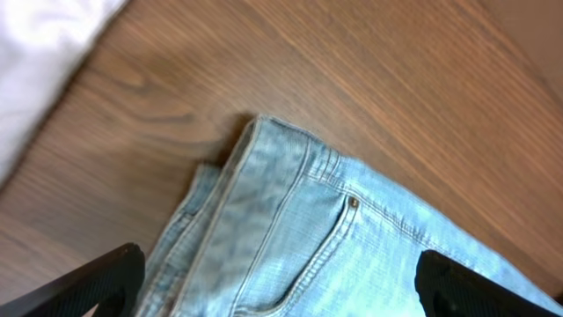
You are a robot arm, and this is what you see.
The straight-line distance between the gripper tips and the denim shorts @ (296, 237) is 11.5 cm.
